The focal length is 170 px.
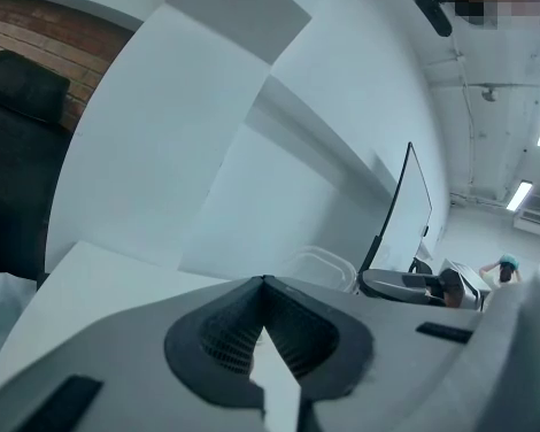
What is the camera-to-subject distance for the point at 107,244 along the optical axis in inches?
14.29

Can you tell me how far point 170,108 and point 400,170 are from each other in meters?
1.430

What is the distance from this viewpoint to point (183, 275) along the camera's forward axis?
483 millimetres

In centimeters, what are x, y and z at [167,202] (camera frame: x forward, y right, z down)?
(41.9, -27.6, -3.1)

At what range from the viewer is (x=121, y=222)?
37.0cm

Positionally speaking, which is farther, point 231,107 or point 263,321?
point 231,107

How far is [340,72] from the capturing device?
60.5 centimetres

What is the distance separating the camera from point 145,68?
27.9 centimetres

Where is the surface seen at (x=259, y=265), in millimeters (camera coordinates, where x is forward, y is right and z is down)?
(866, -53, 253)

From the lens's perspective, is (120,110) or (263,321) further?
(120,110)

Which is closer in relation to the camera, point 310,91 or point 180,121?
point 180,121

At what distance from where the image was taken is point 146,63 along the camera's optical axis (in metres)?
0.276

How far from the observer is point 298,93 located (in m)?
0.540

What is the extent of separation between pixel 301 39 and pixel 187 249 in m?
0.960

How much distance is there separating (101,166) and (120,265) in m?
0.257

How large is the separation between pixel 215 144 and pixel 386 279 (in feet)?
1.547

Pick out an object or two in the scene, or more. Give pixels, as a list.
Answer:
- clear container (321, 265)

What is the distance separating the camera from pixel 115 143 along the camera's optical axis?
1.011 feet
